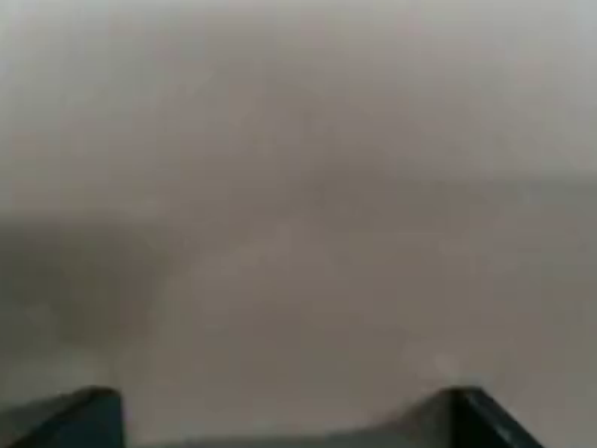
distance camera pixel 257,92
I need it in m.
0.115

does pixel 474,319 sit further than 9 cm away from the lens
yes

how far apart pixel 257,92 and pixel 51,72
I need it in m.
0.041

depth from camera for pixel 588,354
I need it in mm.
130

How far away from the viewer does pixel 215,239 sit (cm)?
12.5

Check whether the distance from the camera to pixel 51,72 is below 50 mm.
no

